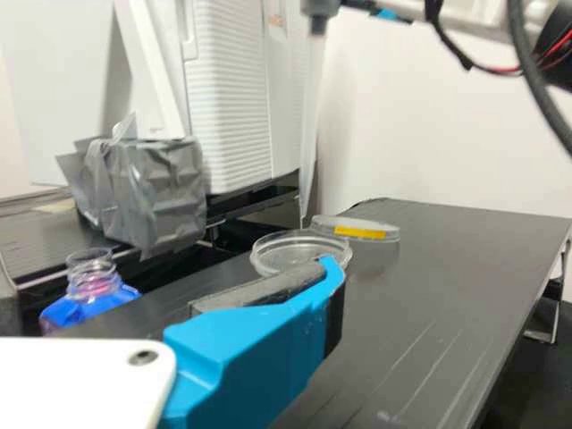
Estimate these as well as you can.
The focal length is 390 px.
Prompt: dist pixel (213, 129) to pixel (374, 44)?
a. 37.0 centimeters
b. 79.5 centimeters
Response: a.

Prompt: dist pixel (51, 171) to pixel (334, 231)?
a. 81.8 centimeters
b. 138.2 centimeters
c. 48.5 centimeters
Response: c.

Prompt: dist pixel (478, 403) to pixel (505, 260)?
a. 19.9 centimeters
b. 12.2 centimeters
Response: a.

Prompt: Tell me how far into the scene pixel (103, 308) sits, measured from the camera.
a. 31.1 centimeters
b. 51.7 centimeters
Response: a.

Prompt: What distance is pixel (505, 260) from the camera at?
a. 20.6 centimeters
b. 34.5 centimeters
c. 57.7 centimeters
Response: b.

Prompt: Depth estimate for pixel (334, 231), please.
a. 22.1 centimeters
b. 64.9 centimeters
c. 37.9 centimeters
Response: c.

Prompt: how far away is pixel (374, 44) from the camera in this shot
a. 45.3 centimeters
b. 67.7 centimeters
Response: b.

